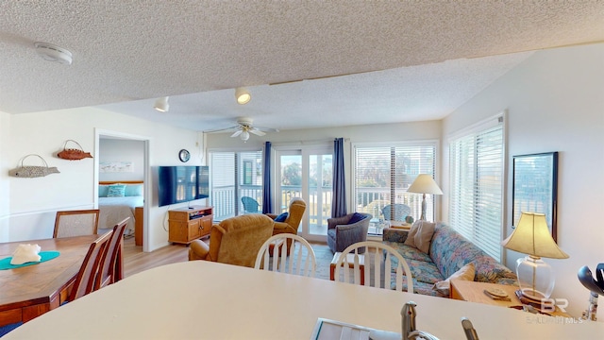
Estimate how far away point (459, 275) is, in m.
1.71
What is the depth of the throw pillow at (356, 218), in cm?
407.8
